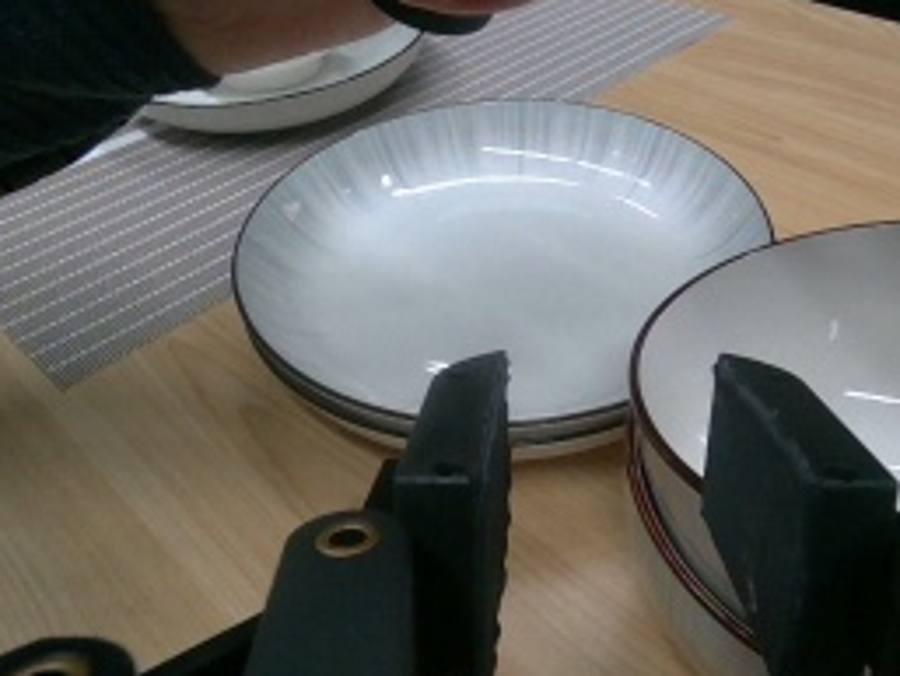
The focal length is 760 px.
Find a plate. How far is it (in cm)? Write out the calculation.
Position in the image: (211, 110)
Edge pixels: (179, 127), (413, 55)
Size in the image = √((413 − 179)² + (127 − 55)²) = 245 px
Physical size ≈ 12.1 cm
Distance = focal length × physical size ÷ size in the image = 760 × 12.1 ÷ 245 = 37.5 cm
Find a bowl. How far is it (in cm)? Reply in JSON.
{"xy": [495, 225], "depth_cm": 30.7}
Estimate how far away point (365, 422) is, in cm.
20.7
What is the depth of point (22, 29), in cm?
12.6
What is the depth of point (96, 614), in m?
0.204
